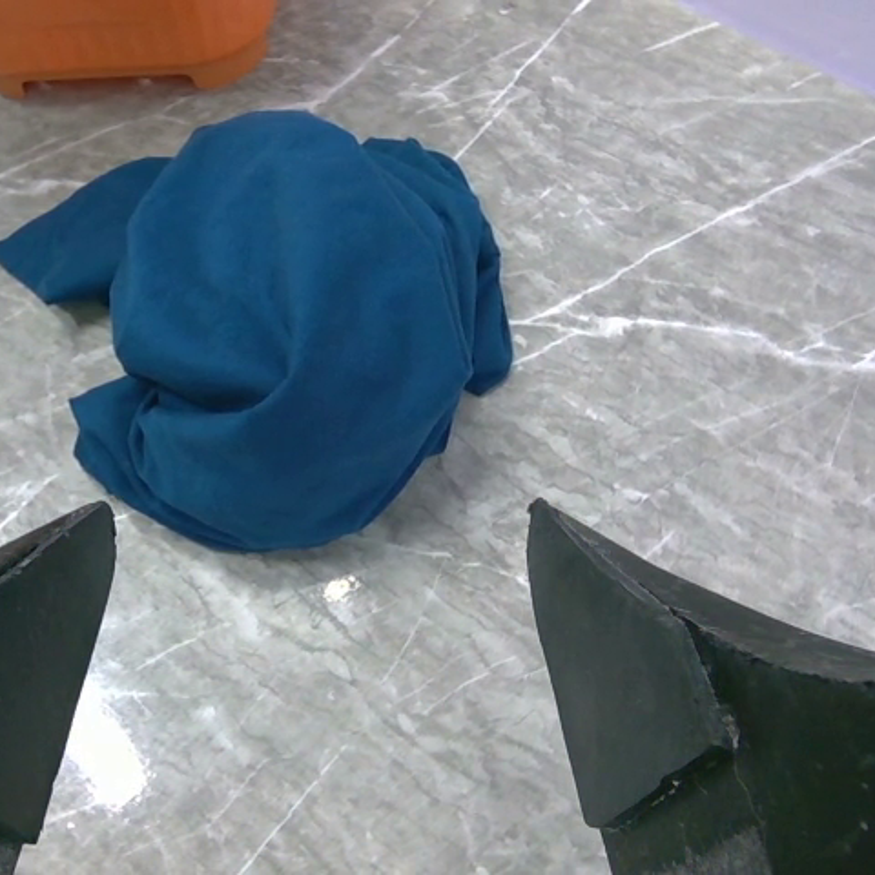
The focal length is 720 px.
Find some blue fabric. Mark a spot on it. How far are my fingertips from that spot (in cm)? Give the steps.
Where the fingertips would meet: pixel (316, 523), depth ≈ 14.9 cm
Blue fabric: pixel (294, 274), depth ≈ 28.7 cm
Ahead = object depth − fingertip depth = 28.7 − 14.9 = 13.8 cm
Right of the fingertips ≈ -1.4 cm
Down from the fingertips ≈ -8.2 cm
Straight-line distance = √(ahead² + right² + down²) = √(13.8² + (-1.4)² + (-8.2)²) = 16.1 cm
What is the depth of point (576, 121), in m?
0.484
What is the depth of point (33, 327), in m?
0.432
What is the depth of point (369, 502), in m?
0.329
